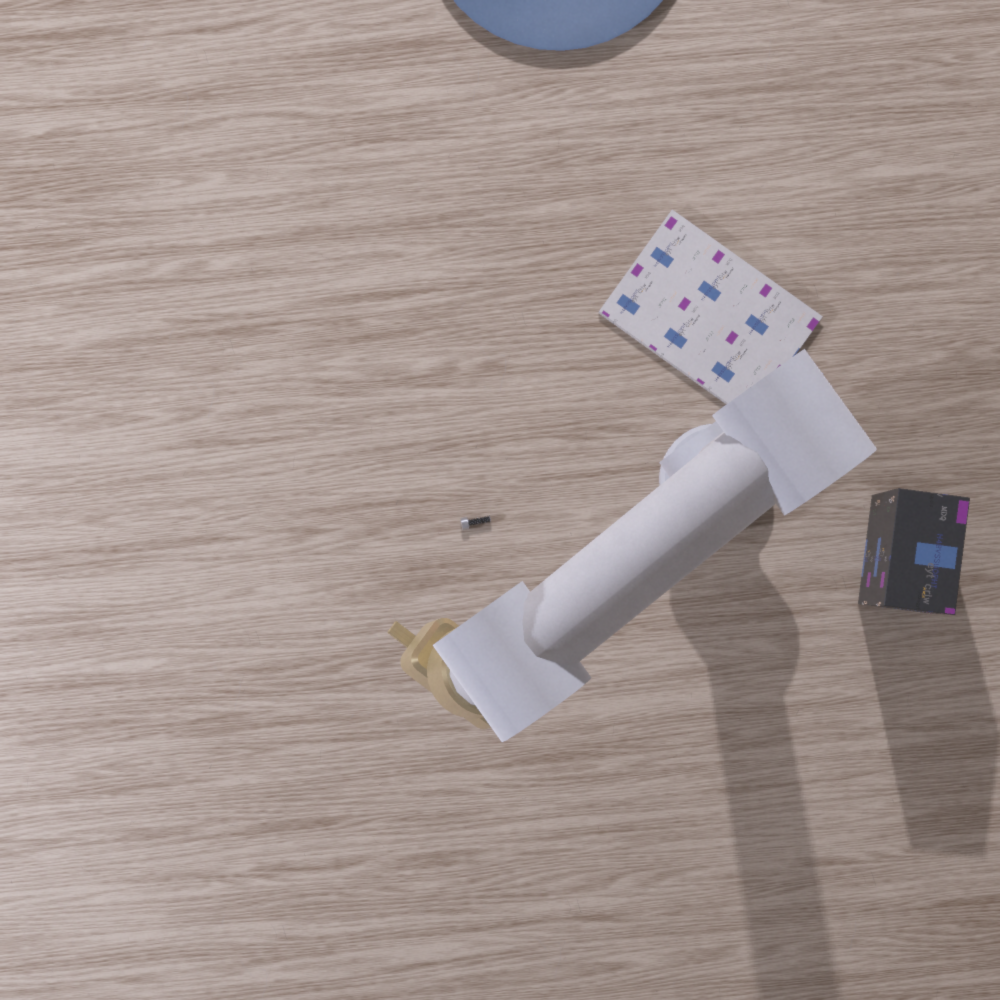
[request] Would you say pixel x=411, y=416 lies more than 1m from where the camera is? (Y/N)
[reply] Y.
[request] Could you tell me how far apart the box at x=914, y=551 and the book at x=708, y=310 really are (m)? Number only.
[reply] 0.34
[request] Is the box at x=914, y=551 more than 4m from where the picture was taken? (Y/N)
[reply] N.
